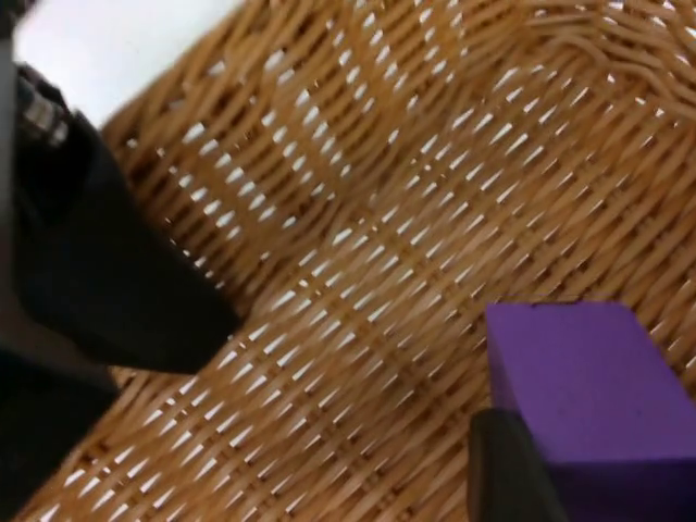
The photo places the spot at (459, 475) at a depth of 19.9 cm.
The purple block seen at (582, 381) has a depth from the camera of 12.2 cm.
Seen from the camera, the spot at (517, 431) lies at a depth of 10.4 cm.
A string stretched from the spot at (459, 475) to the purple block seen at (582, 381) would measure 8.6 cm.
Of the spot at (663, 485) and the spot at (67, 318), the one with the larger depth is the spot at (67, 318).
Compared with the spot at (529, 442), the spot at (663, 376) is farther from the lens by 2.7 cm.
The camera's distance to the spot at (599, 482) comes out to 10.8 cm.
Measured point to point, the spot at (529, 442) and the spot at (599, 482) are 1.9 cm apart.
